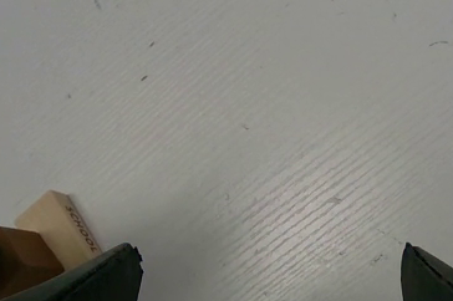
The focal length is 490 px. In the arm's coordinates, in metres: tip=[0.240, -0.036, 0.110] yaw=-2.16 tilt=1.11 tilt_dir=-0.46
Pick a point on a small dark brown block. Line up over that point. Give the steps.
Small dark brown block: pixel (25, 261)
Going straight down, the gripper lands at: (326, 277)
Error right in the picture ≈ -0.143 m
Error up in the picture ≈ 0.005 m
Picture right, in the arm's axes = (cos(yaw), sin(yaw)) = (cos(-2.16), sin(-2.16)) = (-0.556, -0.831)
Picture up, in the arm's axes = (-sin(yaw), cos(yaw)) = (0.831, -0.556)
Move = error right · picture right + error up · picture up = -0.143 · (-0.556, -0.831) + 0.005 · (0.831, -0.556) = (0.084, 0.116) m
New position = tip + move = (0.240, -0.036) + (0.084, 0.116) = (0.324, 0.080) m
Length of the move = √(0.084² + 0.116²) = 0.143 m
Lined up already (within 0.02 m)? 0.143 ≥ 0.02, so no
